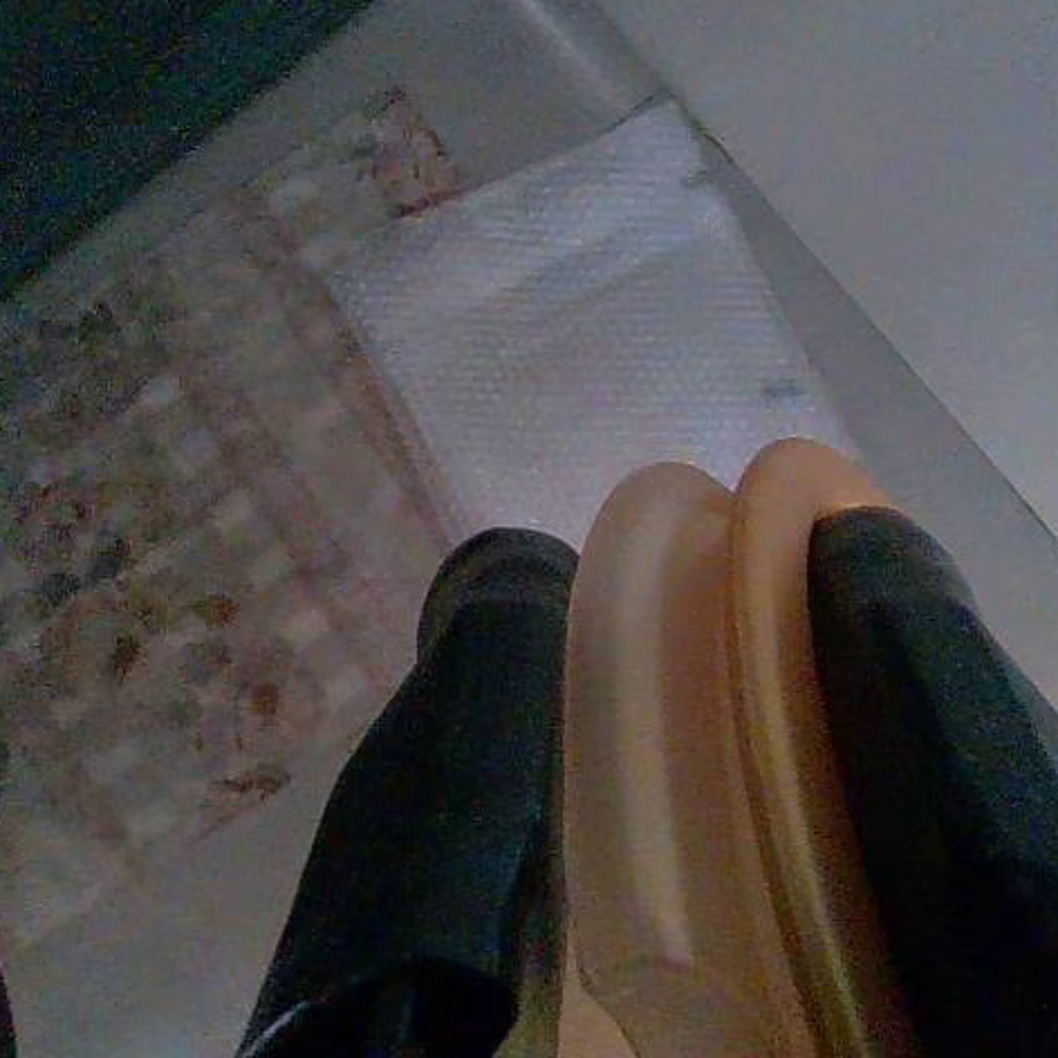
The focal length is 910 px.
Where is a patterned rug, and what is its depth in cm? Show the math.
Pixel: (171, 536)
Edges: (52, 310), (316, 751)
Size in the image = √((316 - 52)² + (751 - 310)²) = 514 px
Real size ≈ 38.6 cm
Depth = focal length × real size / size in the image = 910 × 38.6 / 514 = 68.3 cm
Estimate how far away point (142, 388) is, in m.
0.67
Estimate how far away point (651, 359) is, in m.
0.66
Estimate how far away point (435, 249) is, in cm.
66.5
